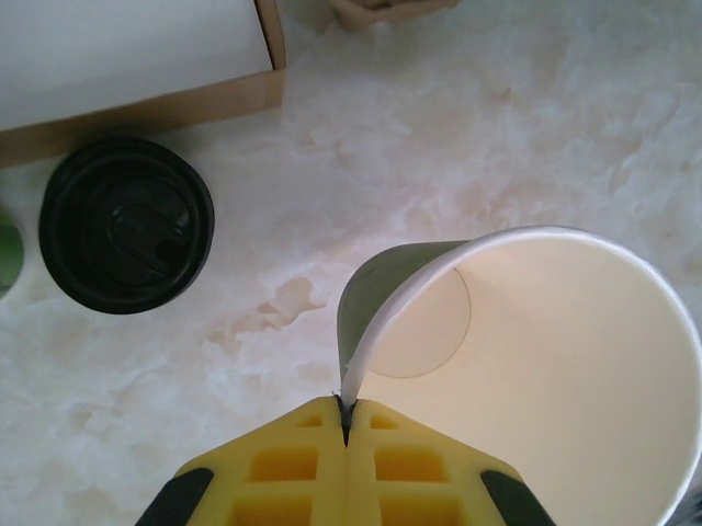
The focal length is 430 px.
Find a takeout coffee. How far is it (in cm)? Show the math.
Location: (126, 225)
Opposite edges: (126, 138), (126, 313)
Span in the image = 313 - 138 = 175 px
Actual span ~ 9.4 cm
Depth = focal length * actual span / span in the image = 430 * 9.4 / 175 = 23.1 cm
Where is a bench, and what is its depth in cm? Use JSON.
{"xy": [494, 132], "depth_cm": 31.7}
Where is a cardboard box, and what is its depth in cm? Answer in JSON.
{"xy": [165, 104], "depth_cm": 23.2}
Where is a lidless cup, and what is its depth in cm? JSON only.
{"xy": [527, 362], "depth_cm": 15.2}
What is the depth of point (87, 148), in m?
0.227
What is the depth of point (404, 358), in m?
0.187
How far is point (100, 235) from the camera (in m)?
0.247
